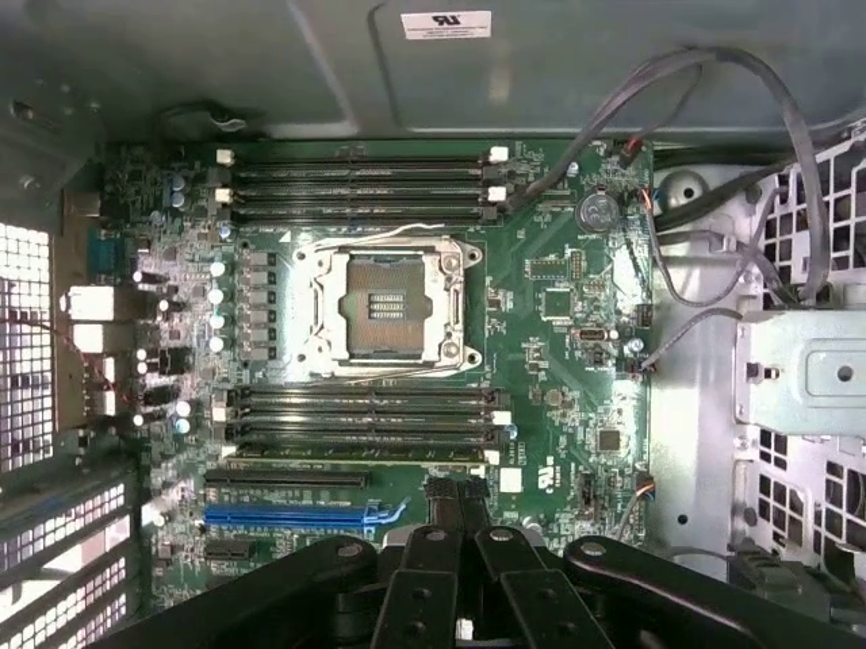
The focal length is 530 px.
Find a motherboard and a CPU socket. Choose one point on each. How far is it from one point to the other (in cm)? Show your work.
Motherboard: at (371, 331), depth: about 29.2 cm
CPU socket: at (380, 300), depth: about 29.1 cm
Gap in the image plane: about 1.8 cm
Depth gap = 29.2 - 29.1 = 0.1 cm
Straight-line distance = sqrt(gap in the image plane^2 + depth gap^2) = sqrt(1.8^2 + 0.1^2) = 1.8 cm
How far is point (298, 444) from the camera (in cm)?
29.6
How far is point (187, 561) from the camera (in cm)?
30.3
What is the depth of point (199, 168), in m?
0.297
